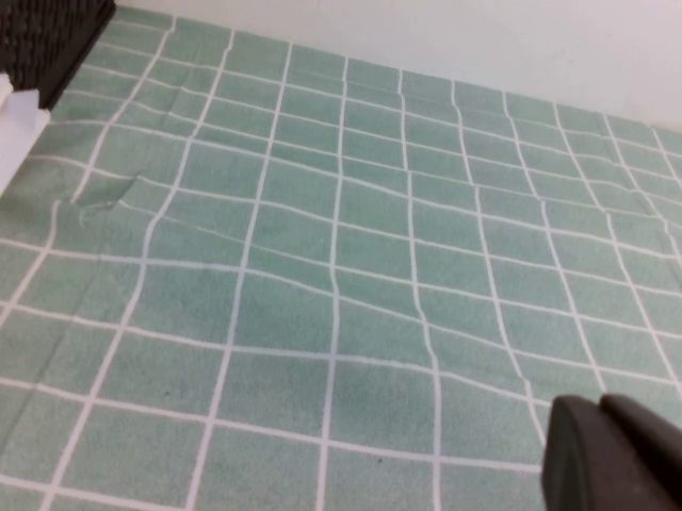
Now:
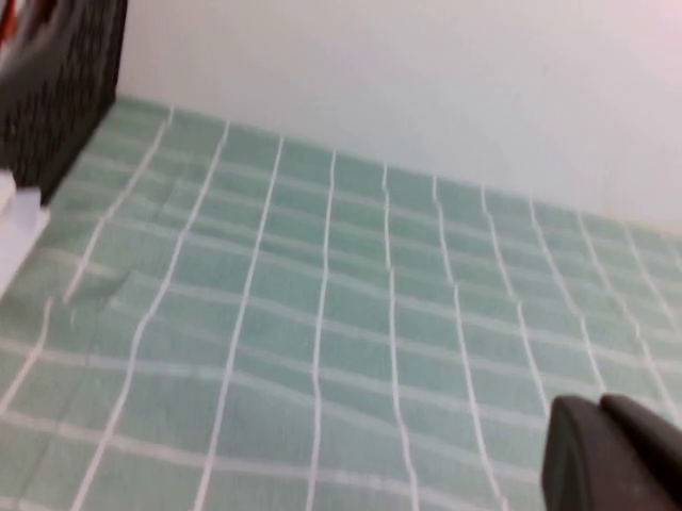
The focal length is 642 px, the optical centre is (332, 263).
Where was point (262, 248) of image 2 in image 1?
[274, 153]
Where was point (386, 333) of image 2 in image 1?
[404, 233]
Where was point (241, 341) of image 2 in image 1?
[255, 240]
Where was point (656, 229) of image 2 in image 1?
out of view
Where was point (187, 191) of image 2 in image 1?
[192, 98]
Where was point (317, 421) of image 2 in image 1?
[335, 313]
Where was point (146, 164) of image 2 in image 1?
[150, 72]
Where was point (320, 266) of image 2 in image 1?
[334, 170]
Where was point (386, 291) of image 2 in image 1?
[403, 192]
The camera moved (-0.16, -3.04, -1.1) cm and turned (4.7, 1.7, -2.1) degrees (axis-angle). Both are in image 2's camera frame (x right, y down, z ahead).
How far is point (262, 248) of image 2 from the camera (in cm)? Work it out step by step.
In image 1: (274, 153)
Lens distortion: small
With the camera's turn undone = (274, 153) rotated by (-4.7, -1.7, 2.1) degrees = (259, 204)
Parallax in y = 204 - 248 = -44 px
Pixels from centre = 204 - 263 = -59 px
Depth = (focal length * move down - pixels from centre * move ahead) / parallax = (642 * (-3.04) - (-59) * (-1.1)) / (-44) = (-1951.68 - 64.9) / (-44) = -2016.58 / (-44) = 45.8 cm
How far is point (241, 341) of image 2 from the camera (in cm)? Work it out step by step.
In image 1: (255, 240)
Lens distortion: small
With the camera's turn undone = (255, 240) rotated by (-4.7, -1.7, 2.1) degrees = (236, 290)
Parallax in y = 290 - 341 = -51 px
Pixels from centre = 290 - 263 = 27 px
Depth = (focal length * move down - pixels from centre * move ahead) / parallax = (642 * (-3.04) - 27 * (-1.1)) / (-51) = (-1951.68 - (-29.7)) / (-51) = -1921.98 / (-51) = 37.7 cm
